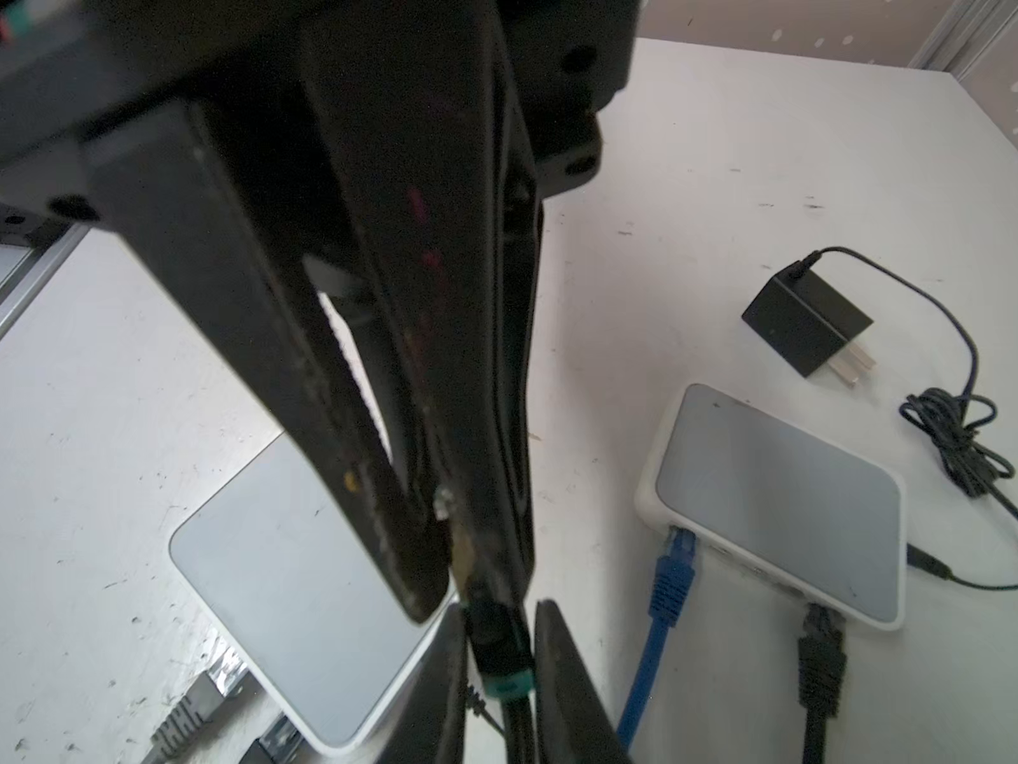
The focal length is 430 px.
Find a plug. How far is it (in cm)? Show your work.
Position in the image: (798, 314)
Edges: (772, 276), (860, 375)
Apparent size = √((860 − 772)² + (375 − 276)²) = 132 px
Actual size ≈ 7.7 cm
Depth = focal length × actual size ÷ apparent size = 430 × 7.7 ÷ 132 = 25.1 cm
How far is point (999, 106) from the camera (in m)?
0.432
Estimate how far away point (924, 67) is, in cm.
48.8
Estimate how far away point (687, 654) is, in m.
0.173
